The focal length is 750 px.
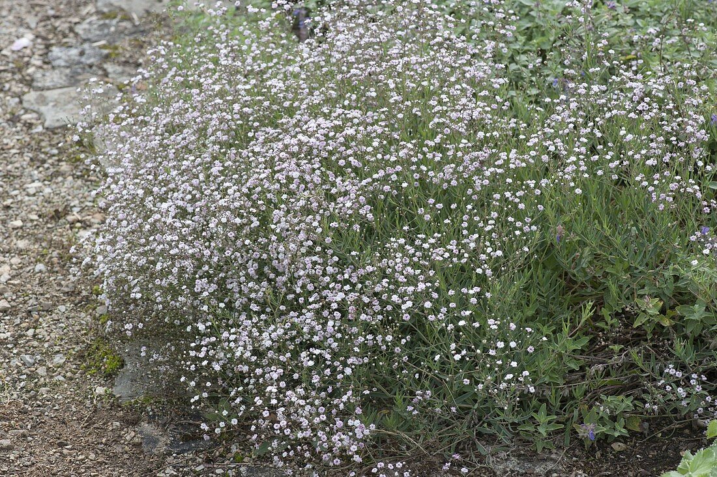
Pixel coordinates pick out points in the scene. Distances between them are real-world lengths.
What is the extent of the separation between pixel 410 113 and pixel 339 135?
0.59 meters

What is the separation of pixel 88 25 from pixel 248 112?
16.2 ft

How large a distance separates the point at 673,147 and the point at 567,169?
3.29ft

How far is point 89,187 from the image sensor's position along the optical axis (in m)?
6.46

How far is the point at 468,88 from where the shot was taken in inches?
176

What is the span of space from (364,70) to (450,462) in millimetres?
2497

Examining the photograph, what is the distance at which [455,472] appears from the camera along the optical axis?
3.73m

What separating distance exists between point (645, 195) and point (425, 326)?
52.4 inches

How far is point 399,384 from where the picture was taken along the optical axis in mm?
3844

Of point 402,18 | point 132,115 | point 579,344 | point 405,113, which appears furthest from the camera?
point 132,115

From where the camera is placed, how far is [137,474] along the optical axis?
4.02 m

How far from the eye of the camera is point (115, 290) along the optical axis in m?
4.64

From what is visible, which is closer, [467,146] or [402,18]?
[467,146]

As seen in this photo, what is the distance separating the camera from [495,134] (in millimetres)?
4184

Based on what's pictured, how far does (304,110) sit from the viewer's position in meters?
4.72

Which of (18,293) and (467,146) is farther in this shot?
(18,293)

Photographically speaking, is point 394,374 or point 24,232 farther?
point 24,232

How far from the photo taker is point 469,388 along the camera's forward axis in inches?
144

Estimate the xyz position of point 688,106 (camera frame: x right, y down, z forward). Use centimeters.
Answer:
(188, -75, 425)

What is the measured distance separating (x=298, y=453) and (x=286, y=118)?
1.98 meters

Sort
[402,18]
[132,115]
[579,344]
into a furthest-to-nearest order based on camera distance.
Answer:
1. [132,115]
2. [402,18]
3. [579,344]

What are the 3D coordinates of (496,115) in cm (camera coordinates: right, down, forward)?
(84, -75, 453)

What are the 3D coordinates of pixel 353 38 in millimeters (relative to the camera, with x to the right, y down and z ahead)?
(-33, -1357, 5070)
